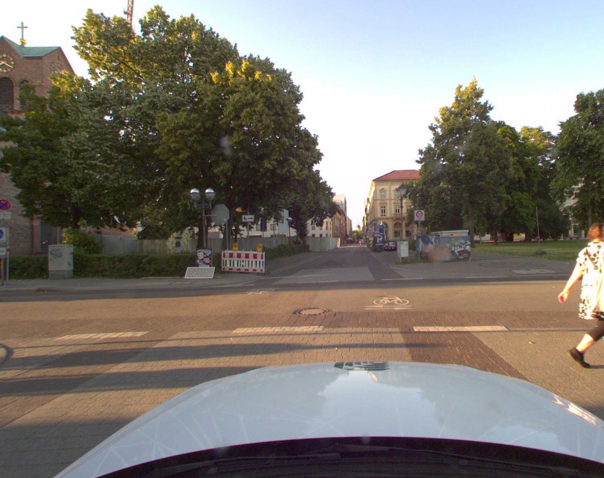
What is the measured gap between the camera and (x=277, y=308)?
7138 millimetres

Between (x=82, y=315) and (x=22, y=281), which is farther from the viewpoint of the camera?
(x=22, y=281)

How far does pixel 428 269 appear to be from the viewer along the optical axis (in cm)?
1380

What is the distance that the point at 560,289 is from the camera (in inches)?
148

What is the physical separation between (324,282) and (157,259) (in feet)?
26.7

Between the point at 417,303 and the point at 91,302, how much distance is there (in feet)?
26.7

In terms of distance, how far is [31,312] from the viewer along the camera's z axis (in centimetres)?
882

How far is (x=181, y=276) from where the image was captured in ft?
49.7

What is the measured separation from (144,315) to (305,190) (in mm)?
13014

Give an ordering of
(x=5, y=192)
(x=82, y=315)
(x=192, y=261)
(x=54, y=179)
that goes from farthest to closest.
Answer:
1. (x=5, y=192)
2. (x=54, y=179)
3. (x=192, y=261)
4. (x=82, y=315)

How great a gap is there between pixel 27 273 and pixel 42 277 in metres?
0.66

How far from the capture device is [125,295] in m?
10.5

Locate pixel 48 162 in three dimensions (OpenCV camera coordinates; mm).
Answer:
(-22519, -6971, 34626)

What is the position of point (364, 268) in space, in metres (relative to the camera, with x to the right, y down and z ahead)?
(3.21, 1.43, 16.12)

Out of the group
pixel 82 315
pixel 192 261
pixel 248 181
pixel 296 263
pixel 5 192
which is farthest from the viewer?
pixel 5 192

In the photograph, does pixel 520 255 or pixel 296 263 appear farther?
pixel 296 263

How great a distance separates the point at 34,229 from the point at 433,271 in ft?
198

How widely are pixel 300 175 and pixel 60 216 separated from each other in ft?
95.0

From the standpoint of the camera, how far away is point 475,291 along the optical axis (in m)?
7.62

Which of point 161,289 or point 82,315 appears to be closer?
point 82,315

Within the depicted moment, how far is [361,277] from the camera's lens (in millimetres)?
11991

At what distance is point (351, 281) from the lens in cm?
1078

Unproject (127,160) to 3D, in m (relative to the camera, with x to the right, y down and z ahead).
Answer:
(-8.57, -3.96, 18.56)
